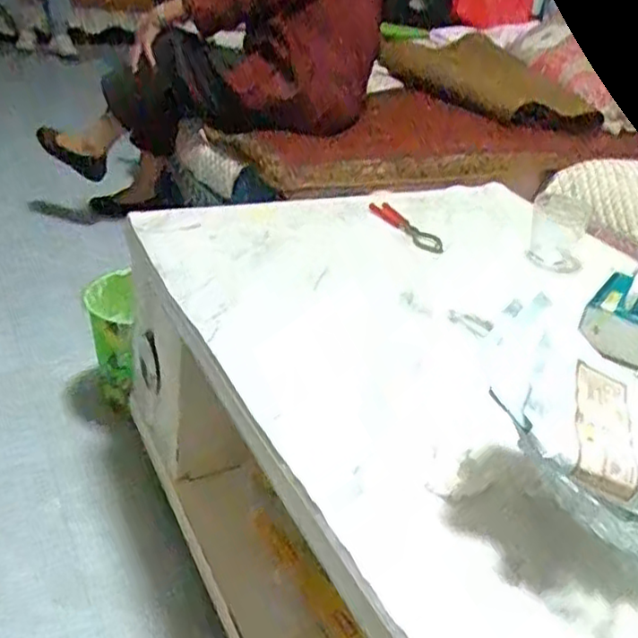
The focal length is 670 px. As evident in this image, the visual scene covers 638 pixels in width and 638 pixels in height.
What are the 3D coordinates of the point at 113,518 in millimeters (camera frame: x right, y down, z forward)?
(-308, 298, 1003)

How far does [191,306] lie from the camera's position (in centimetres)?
74.8

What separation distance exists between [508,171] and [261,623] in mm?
1267

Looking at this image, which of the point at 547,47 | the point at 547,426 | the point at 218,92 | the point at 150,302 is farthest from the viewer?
the point at 547,47

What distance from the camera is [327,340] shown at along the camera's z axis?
30.90 inches

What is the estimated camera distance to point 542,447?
0.474 m

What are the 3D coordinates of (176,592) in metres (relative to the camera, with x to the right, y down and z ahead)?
(-0.198, 0.381, 0.934)

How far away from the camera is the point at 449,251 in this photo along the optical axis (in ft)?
3.332

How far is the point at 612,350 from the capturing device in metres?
0.807

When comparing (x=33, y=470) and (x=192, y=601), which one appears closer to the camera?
(x=192, y=601)

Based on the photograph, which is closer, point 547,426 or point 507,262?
point 547,426

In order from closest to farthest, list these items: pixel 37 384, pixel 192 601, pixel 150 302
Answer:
pixel 192 601, pixel 150 302, pixel 37 384

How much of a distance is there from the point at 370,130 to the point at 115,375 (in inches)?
38.51

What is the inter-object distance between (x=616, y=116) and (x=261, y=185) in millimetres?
1183

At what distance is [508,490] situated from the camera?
1.965 ft

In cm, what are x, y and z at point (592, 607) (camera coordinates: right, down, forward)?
(20.0, 21.1, 49.0)

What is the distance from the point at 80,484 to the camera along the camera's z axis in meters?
1.051

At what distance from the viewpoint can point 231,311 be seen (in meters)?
0.790

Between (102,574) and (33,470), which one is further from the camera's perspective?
(33,470)

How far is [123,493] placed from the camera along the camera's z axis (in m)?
1.030

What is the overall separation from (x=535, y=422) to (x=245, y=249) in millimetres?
519

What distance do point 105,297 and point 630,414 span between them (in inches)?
35.21

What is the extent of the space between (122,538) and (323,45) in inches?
49.40
